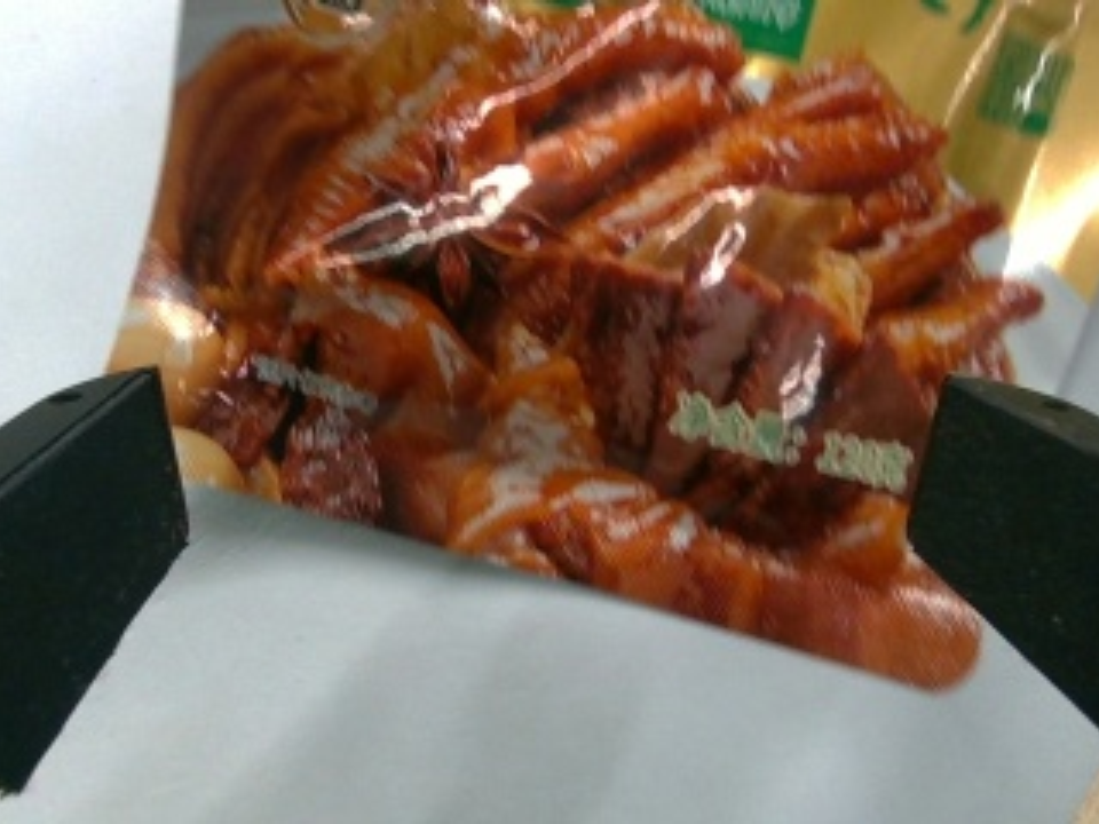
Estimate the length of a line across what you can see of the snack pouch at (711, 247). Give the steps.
True span ≈ 19.2 cm
Endpoints: (176, 96), (1065, 347)
Span in pixels = √((1065 − 176)² + (347 − 96)²) = 924 px
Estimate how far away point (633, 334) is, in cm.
14.1
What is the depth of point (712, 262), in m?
0.140
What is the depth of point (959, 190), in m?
0.150
